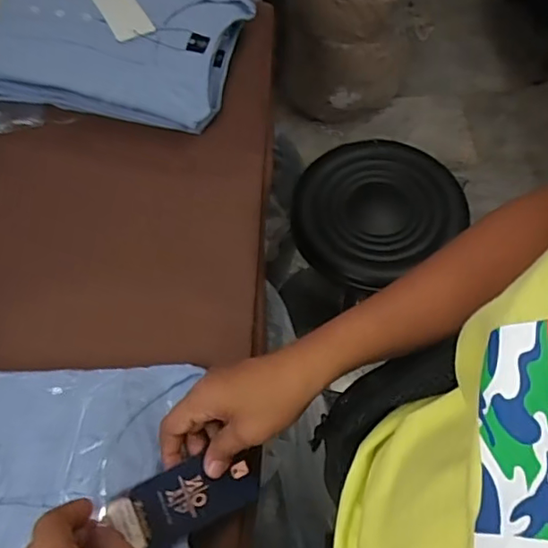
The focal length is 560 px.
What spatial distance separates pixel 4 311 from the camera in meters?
0.509

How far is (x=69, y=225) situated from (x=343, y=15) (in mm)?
1078

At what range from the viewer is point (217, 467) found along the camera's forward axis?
1.323 ft

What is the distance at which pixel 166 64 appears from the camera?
61.7 cm

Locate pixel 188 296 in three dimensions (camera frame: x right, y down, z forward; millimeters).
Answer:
(-81, 22, 530)

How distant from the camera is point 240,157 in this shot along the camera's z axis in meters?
0.612

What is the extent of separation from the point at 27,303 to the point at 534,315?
446mm

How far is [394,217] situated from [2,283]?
680mm

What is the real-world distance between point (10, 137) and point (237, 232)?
281mm

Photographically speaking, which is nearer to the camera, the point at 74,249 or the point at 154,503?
the point at 154,503

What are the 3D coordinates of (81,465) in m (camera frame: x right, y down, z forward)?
(-0.143, 0.142, 0.416)

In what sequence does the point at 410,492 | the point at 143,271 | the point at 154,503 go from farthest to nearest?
the point at 143,271, the point at 154,503, the point at 410,492

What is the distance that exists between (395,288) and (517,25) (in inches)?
71.96

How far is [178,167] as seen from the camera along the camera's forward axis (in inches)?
23.99

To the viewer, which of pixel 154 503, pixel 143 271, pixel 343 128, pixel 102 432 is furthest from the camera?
pixel 343 128

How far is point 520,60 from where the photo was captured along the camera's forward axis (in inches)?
73.52

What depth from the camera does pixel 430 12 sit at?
1.889m

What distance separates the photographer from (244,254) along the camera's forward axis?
0.554 metres

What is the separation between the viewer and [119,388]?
0.451 meters

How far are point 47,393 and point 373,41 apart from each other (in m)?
1.315

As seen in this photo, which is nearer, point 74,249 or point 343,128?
point 74,249

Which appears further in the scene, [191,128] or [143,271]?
[191,128]

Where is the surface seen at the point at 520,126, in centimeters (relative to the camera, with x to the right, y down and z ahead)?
(79.2, -47.3, 178.4)
